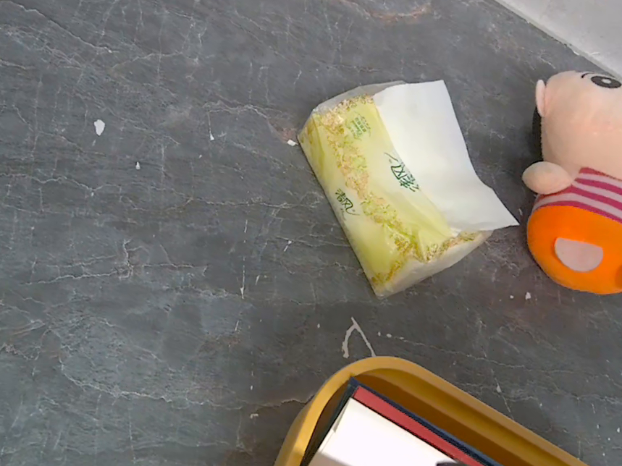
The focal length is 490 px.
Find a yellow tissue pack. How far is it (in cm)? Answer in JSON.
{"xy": [377, 142], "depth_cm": 32.7}
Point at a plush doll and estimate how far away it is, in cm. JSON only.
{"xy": [609, 142], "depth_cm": 36.4}
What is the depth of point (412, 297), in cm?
34.7
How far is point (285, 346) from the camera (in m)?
0.302
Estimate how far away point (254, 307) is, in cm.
30.4
